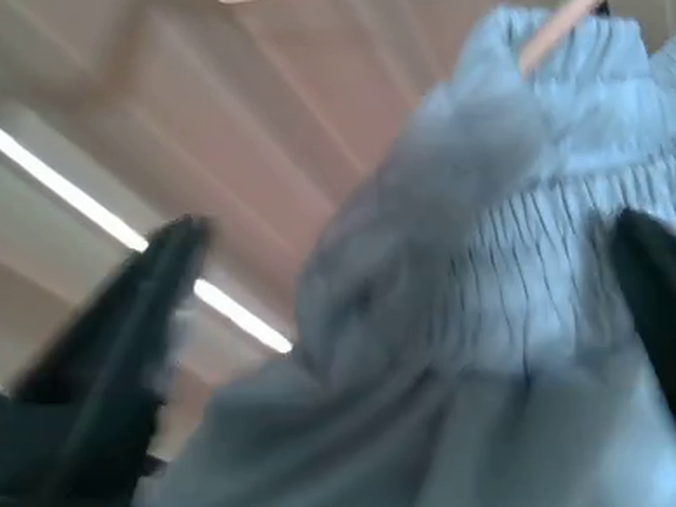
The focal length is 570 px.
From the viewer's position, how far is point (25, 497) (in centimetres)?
8.7

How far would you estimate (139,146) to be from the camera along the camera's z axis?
0.626 metres

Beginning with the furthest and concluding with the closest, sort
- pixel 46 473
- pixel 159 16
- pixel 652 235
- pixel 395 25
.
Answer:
1. pixel 395 25
2. pixel 159 16
3. pixel 652 235
4. pixel 46 473

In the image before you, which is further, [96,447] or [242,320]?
[242,320]

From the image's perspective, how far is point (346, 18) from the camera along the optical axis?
0.694m

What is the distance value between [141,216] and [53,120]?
133 millimetres

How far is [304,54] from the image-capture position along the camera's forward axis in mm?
690

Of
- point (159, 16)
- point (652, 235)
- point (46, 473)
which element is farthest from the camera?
point (159, 16)

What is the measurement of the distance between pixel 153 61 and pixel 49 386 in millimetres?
559

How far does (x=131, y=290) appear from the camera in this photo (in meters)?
0.126

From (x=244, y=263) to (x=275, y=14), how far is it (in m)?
0.306

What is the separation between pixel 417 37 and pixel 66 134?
0.461 meters

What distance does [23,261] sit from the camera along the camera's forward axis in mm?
645

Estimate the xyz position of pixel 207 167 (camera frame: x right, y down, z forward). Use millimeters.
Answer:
(-155, -104, 686)

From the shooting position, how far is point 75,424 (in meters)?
0.097

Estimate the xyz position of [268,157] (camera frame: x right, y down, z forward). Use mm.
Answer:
(-88, -123, 724)

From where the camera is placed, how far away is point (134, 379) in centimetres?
11.5

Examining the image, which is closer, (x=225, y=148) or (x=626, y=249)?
(x=626, y=249)

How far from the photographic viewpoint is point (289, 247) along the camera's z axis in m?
0.806

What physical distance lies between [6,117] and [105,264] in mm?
212

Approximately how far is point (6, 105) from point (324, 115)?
1.199 feet

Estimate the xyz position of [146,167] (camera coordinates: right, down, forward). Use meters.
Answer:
(-0.209, -0.095, 0.630)
